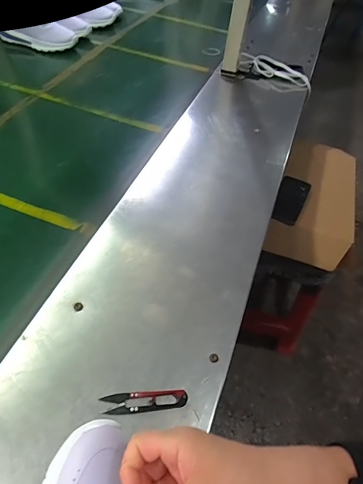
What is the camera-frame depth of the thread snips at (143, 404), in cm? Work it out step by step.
Opposite edges: (99, 401), (187, 393)
Physical size across the view ~ 10.6 cm
Apparent size = sqrt((187 - 99)**2 + (401 - 393)**2) = 88 px
Focal length ~ 330 px
Depth = focal length * physical size / apparent size = 330 * 10.6 / 88 = 39.8 cm
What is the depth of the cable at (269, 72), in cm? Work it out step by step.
Opposite edges: (240, 55), (311, 91)
Physical size across the view ~ 22.4 cm
Apparent size = sqrt((311 - 240)**2 + (91 - 55)**2) = 80 px
Depth = focal length * physical size / apparent size = 330 * 22.4 / 80 = 92.4 cm
